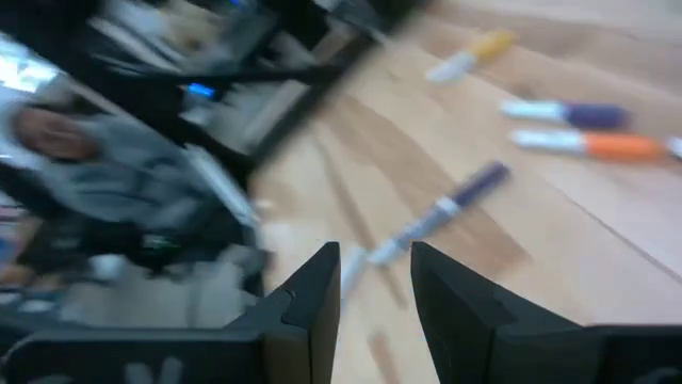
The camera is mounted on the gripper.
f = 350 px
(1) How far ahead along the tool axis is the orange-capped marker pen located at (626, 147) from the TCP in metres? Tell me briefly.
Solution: 0.111 m.
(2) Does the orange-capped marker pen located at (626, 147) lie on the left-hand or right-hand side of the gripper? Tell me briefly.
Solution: Should be right.
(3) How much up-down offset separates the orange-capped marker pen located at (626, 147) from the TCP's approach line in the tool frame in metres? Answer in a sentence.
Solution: Jog 0.008 m up.
